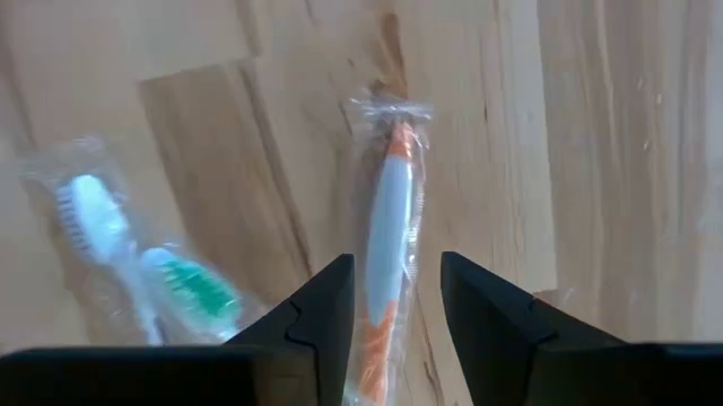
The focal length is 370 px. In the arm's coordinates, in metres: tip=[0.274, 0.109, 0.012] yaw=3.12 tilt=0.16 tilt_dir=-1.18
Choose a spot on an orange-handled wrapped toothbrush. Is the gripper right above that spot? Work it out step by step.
Orange-handled wrapped toothbrush: at (388, 226)
Where the gripper would land: (403, 245)
Gap right in the image ~ -0.005 m
Gap up in the image ~ 0.007 m
Image right, in the arm's axes = (cos(yaw), sin(yaw)) = (cos(3.12), sin(3.12)) = (-1.000, 0.022)
Image up, in the arm's axes = (-sin(yaw), cos(yaw)) = (-0.022, -1.000)
Move = gap right * image right + gap up * image up = -0.005 * (-1.000, 0.022) + 0.007 * (-0.022, -1.000) = (0.005, -0.007) m
Goal = tip + move = (0.274, 0.109) + (0.005, -0.007) = (0.279, 0.102) m
Length of the move = sqrt(0.005**2 + (-0.007)**2) = 0.009 m
Lined up (within 0.02 m)? 0.009 < 0.02, so yes
